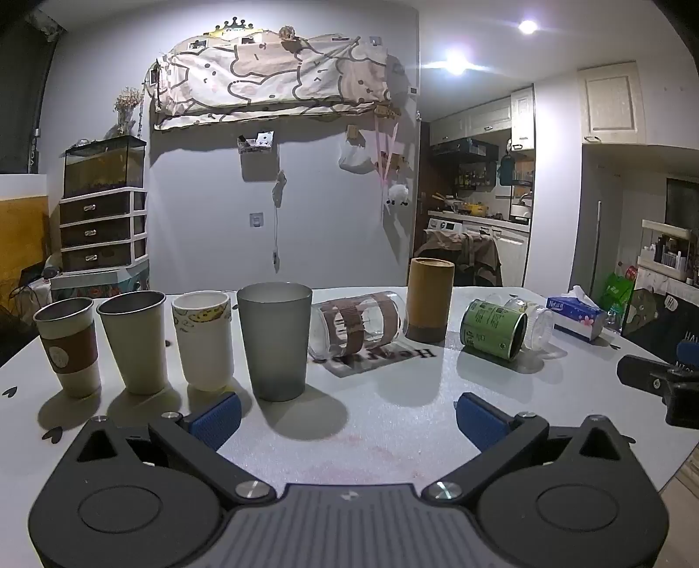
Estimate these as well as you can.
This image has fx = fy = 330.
estimated 3D distance, the grey tumbler at x=276, y=339 to the white table at x=393, y=437: 0.144m.
nearer the camera, the sleeved cup at x=68, y=345 or the spot at x=218, y=129: The sleeved cup at x=68, y=345.
measured distance the paper cup at x=204, y=339 to the spot at x=218, y=129: 1.122m.
range to the grey tumbler at x=276, y=339: 0.306m.
the spot at x=205, y=217 depth beyond the paper cup at x=204, y=339: 0.863m.
the cream cup at x=138, y=341 distance from lens: 0.286m.
measured distance the cream cup at x=138, y=341 to the sleeved cup at x=68, y=345: 0.092m.
camera range to the spot at x=233, y=310: 0.599m.
